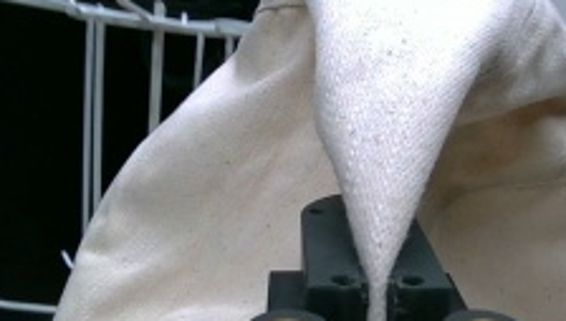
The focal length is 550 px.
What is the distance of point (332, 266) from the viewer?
0.09 metres

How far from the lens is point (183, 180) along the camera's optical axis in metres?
0.18

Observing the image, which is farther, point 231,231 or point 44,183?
point 44,183

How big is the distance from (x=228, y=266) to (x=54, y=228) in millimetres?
1410

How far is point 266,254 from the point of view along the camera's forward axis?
162mm

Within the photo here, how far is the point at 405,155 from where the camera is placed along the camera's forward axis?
91mm

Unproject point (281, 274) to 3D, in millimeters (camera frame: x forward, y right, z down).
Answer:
(95, 0, 20)

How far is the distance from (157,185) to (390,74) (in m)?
0.10

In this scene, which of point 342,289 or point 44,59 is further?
point 44,59

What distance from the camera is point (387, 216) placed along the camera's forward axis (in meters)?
0.09

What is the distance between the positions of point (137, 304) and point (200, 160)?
0.05 m

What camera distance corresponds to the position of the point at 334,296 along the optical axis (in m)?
0.08

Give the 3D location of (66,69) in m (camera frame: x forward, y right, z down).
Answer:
(1.364, -0.518, -0.216)

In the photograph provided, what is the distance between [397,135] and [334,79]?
1.6 cm

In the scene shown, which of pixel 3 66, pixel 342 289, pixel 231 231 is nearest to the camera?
pixel 342 289

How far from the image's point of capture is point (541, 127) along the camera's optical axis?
16.2cm

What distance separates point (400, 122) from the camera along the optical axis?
93mm
